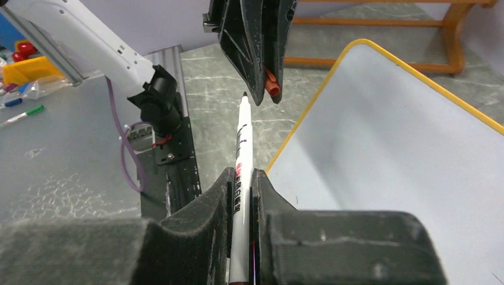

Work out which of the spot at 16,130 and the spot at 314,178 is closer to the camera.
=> the spot at 314,178
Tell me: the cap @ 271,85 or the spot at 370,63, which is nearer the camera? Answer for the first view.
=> the cap @ 271,85
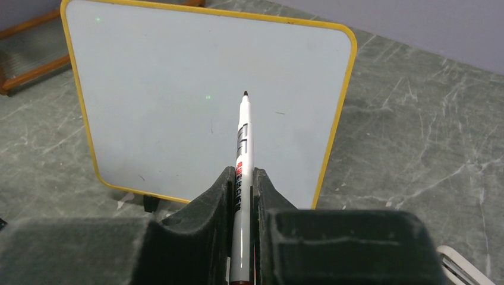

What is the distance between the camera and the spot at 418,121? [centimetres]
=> 50.2 cm
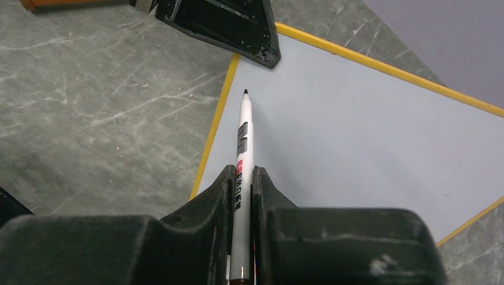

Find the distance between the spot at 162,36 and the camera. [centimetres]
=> 41.4 cm
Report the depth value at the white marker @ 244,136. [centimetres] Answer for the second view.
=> 15.8 cm
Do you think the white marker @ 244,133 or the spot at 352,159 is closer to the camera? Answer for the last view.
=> the white marker @ 244,133
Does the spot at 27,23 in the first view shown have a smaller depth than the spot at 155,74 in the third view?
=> no
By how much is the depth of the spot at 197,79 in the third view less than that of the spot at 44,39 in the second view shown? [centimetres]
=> 19.8 cm
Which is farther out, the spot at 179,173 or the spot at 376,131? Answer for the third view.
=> the spot at 179,173
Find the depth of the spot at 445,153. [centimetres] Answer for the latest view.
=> 26.6 cm
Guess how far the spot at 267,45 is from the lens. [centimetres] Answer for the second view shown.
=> 29.7 cm
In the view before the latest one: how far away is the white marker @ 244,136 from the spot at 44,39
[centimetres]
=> 72.0 cm
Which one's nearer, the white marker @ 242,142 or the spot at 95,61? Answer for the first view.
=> the white marker @ 242,142
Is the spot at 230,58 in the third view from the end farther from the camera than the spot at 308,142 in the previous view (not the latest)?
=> no
